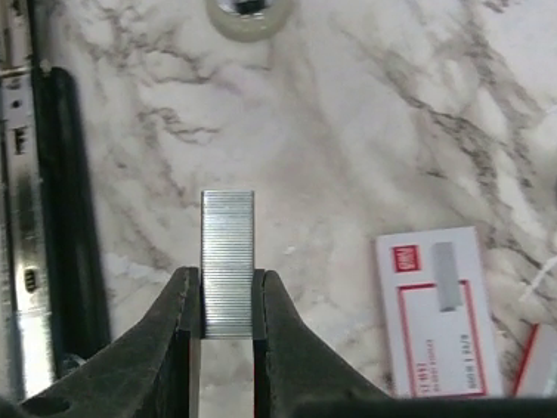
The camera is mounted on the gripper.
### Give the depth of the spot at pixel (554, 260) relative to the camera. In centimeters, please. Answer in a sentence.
The spot at pixel (554, 260) lies at roughly 25.5 cm from the camera.

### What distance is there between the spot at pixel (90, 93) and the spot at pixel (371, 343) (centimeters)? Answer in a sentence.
A string stretched from the spot at pixel (90, 93) to the spot at pixel (371, 343) would measure 15.9 cm.

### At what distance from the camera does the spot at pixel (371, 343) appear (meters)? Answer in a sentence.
From where the picture was taken, the spot at pixel (371, 343) is about 0.251 m away.

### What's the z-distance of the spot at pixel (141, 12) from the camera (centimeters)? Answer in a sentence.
The distance from the camera to the spot at pixel (141, 12) is 28.6 cm.

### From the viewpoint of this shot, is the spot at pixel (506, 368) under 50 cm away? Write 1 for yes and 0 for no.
1

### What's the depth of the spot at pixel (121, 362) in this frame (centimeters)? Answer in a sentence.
The estimated depth of the spot at pixel (121, 362) from the camera is 9.0 cm.

